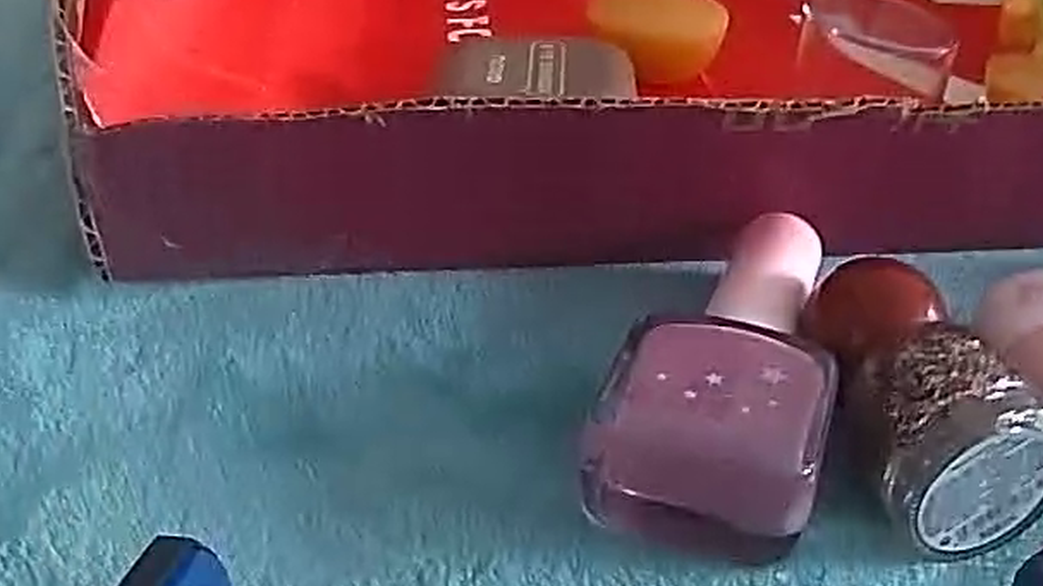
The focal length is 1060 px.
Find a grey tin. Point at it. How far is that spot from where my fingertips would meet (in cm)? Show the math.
Where the fingertips would meet: at (610, 540), depth ≈ 13.1 cm
Grey tin: at (538, 69), depth ≈ 24.0 cm
Forward = object depth − fingertip depth = 24.0 − 13.1 = 10.9 cm
Right of the fingertips ≈ -1.7 cm
Down from the fingertips ≈ -7.9 cm
Distance = √(forward² + right² + down²) = √(10.9² + (-1.7)² + (-7.9)²) = 13.6 cm
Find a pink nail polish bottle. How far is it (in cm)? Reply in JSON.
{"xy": [713, 428], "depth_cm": 15.0}
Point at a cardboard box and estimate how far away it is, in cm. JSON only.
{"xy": [762, 198], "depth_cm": 20.5}
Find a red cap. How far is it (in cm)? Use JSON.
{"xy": [875, 308], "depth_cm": 17.2}
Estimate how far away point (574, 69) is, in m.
0.24
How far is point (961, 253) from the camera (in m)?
0.23
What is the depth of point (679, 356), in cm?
16.2
